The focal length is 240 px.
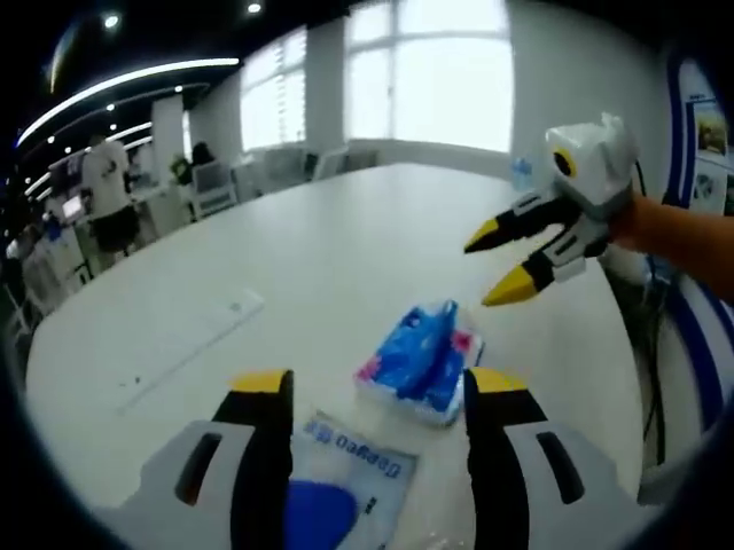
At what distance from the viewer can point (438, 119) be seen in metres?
1.901

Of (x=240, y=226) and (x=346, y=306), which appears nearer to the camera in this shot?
(x=346, y=306)

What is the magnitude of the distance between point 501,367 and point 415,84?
97.53 inches

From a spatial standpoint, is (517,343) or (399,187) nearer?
(517,343)

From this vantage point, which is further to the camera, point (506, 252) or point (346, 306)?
point (506, 252)

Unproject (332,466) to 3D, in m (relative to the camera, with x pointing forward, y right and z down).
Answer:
(0.145, -0.036, 0.158)

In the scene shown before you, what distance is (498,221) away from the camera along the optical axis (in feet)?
0.734

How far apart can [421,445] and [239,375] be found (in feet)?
0.670

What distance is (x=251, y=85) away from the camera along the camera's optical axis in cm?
278.7

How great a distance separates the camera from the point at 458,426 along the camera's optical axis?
0.183 meters

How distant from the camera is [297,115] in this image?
8.723 ft

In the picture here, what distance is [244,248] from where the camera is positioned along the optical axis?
494 mm

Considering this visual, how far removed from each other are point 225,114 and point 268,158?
3.089 meters

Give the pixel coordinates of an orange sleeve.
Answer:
[678,235]

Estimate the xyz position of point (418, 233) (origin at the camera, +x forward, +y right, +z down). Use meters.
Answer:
(0.555, 0.096, -0.085)

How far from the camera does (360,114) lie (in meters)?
2.283

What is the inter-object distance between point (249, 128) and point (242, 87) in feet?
2.960

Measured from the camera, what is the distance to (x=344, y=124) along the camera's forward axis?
238.3 centimetres
